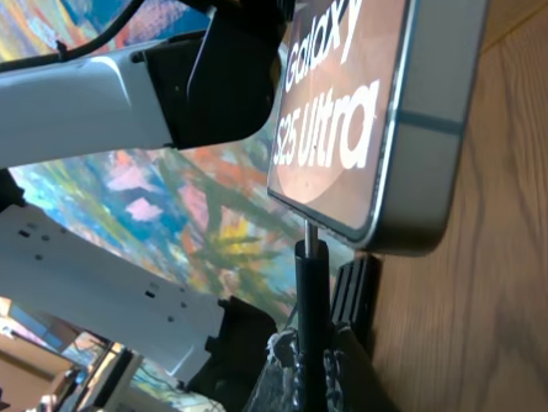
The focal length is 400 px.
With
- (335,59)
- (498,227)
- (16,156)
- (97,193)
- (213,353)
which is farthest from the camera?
(97,193)

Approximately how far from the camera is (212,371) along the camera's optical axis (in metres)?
0.338

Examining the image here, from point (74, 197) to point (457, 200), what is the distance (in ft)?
4.307

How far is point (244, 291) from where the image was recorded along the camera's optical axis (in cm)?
149.0

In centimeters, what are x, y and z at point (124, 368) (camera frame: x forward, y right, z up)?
(134.2, -48.7, -53.3)

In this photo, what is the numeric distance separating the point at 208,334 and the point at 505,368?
238mm

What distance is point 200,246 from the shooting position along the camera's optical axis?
1.371m

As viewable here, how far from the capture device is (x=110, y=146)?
9.74 inches

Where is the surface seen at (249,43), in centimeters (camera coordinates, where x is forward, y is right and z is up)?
(20.9, -1.2, 8.4)

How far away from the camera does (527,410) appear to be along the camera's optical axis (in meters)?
0.259

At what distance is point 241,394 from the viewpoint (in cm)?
34.4

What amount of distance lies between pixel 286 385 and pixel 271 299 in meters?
1.431

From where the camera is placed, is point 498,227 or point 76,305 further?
point 498,227

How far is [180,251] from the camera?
1.436 metres

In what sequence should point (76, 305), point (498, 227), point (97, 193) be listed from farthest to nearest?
point (97, 193), point (498, 227), point (76, 305)

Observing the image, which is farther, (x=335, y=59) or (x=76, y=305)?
(x=76, y=305)

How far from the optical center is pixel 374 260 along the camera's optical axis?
0.517 m

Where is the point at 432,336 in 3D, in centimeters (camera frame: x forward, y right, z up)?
(36.9, 15.2, -12.4)

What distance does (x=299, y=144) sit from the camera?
7.9cm

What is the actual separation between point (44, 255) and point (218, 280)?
120.2cm

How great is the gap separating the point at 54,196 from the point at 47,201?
6.2 cm

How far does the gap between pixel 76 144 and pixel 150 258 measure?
1355mm

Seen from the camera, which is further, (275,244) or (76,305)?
(275,244)
